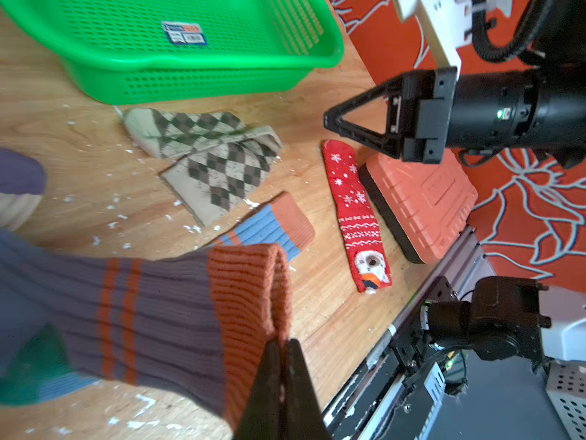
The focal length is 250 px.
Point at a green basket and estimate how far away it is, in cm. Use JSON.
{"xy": [270, 40], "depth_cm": 43.5}
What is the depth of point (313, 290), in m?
0.32
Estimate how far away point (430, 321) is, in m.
0.38
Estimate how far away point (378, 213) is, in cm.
43.1
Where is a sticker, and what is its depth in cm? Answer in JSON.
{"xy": [185, 34], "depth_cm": 34.1}
